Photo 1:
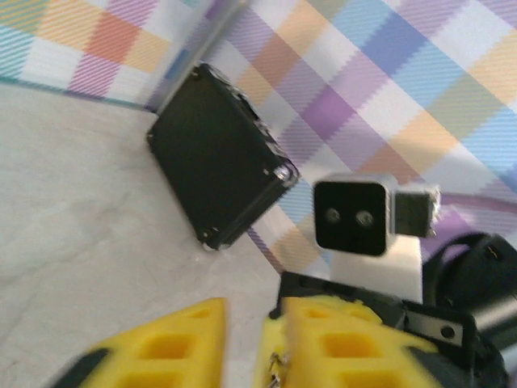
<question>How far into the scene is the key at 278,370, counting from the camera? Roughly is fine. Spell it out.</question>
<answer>one hundred six millimetres</answer>
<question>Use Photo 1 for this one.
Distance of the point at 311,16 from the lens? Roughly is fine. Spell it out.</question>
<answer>six hundred seventy-one millimetres</answer>
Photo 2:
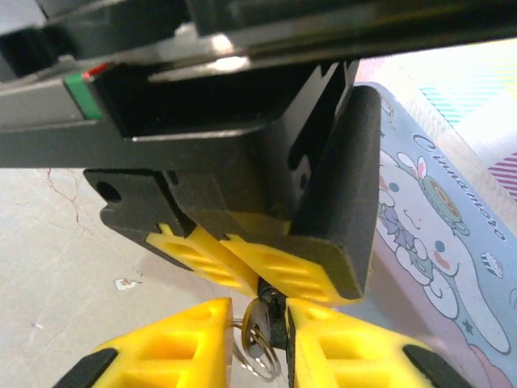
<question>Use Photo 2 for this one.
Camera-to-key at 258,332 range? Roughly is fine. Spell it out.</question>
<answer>ninety-four millimetres</answer>
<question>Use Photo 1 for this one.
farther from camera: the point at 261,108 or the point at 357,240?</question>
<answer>the point at 261,108</answer>
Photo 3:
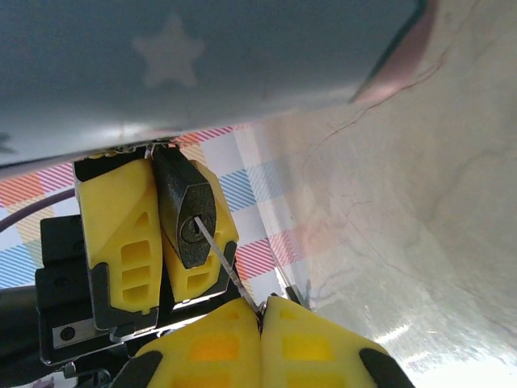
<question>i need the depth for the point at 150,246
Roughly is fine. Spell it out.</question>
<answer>one hundred twelve millimetres</answer>
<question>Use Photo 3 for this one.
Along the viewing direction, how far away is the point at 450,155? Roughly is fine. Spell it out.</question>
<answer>sixty-three millimetres</answer>
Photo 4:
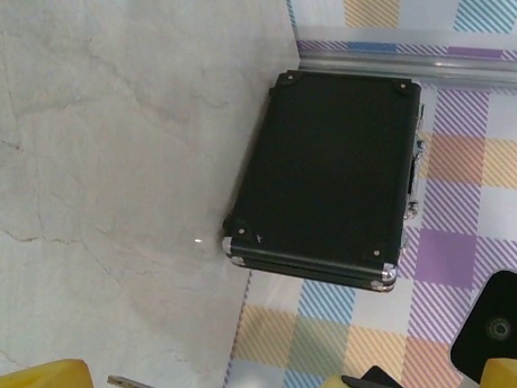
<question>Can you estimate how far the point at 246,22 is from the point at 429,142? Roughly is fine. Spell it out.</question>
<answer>four hundred millimetres</answer>
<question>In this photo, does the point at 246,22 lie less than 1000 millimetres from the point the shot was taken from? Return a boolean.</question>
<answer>true</answer>
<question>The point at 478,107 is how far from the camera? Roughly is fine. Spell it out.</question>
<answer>seven hundred sixty-four millimetres</answer>
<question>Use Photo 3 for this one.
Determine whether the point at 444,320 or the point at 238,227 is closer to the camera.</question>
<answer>the point at 444,320</answer>
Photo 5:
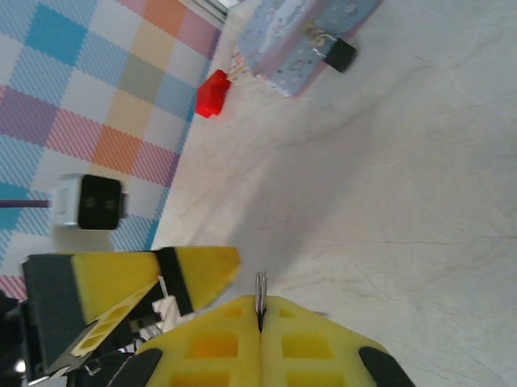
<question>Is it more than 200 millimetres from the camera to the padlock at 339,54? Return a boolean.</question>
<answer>true</answer>
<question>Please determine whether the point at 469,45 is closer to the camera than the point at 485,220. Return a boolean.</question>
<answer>false</answer>
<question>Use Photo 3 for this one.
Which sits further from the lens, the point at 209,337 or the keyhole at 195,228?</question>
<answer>the keyhole at 195,228</answer>
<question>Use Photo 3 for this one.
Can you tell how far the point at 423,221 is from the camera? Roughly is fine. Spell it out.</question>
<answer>eighty-one millimetres</answer>
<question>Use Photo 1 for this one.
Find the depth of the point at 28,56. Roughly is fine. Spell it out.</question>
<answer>five hundred thirty-eight millimetres</answer>
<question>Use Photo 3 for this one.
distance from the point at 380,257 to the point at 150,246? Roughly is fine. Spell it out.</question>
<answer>eighty-three millimetres</answer>
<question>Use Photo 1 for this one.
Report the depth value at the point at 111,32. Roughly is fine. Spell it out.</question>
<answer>six hundred four millimetres</answer>
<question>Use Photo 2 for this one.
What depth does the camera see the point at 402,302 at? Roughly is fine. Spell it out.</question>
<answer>one hundred thirty-three millimetres</answer>
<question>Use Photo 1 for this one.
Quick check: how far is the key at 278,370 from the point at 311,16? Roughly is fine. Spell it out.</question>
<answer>seven hundred twenty-five millimetres</answer>
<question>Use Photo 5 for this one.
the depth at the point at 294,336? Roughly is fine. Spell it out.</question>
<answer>seventy-one millimetres</answer>
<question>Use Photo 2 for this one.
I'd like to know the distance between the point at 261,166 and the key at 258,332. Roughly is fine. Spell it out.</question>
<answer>sixty-eight millimetres</answer>
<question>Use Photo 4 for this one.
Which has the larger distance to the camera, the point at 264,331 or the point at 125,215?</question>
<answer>the point at 264,331</answer>
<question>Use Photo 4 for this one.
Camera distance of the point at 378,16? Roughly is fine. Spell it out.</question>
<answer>seven hundred twenty-nine millimetres</answer>
